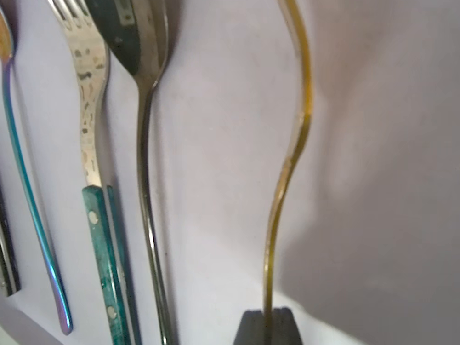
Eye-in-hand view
In a left-to-right scan of the image, is the teal handle seen at (x=111, y=256) met before or after the midpoint? Format: JSON
Answer:
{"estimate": "before"}
If the goal is to get the teal handle seen at (x=111, y=256) nearer the photo's vertical midline, should I tap its right or left side? Format: JSON
Answer:
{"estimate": "left"}
